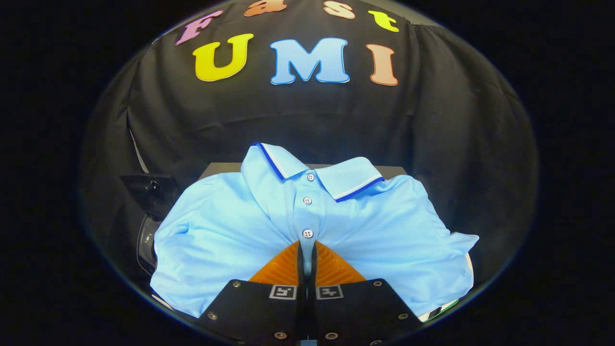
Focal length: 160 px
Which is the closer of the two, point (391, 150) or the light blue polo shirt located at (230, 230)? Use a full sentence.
Of point (391, 150) and the light blue polo shirt located at (230, 230), nearest the camera position is the light blue polo shirt located at (230, 230).

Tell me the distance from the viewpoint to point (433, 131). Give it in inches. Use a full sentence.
The distance from the camera to point (433, 131) is 21.7 in.

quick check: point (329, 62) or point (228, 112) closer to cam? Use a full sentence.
Of point (329, 62) and point (228, 112), the lower depth value goes to point (329, 62).

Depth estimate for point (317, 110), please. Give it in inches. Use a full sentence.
Point (317, 110) has a depth from the camera of 27.2 in.

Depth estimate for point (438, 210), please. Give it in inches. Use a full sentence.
The depth of point (438, 210) is 22.5 in.

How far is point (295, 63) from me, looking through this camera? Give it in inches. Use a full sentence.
The distance between the camera and point (295, 63) comes out to 20.7 in.

